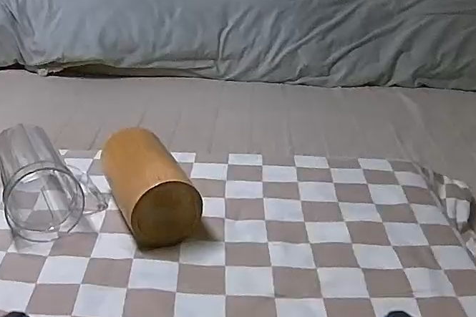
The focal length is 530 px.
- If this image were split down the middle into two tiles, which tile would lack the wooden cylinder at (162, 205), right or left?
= right
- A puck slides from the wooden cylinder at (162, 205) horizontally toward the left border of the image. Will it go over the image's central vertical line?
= no
